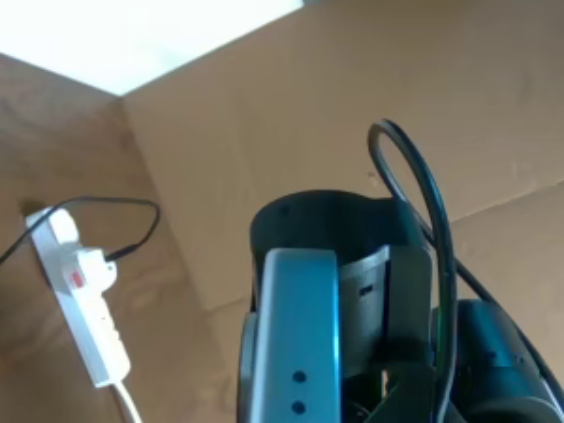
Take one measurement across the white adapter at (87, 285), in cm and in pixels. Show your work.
True span ≈ 20.4 cm
Endpoints: (55, 211), (126, 375)
Span in the image = √((126 - 55)² + (375 - 211)²) = 179 px
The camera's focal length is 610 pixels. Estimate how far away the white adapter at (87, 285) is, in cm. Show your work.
Depth = focal length · true span / span in the image = 610 · 20.4 / 179 = 69.5 cm
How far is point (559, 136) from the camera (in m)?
0.929
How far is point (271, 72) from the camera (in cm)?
101.7
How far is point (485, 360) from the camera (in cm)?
27.8
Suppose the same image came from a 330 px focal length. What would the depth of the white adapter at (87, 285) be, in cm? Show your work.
Depth = focal length · true span / span in the image = 330 · 20.4 / 179 = 37.6 cm
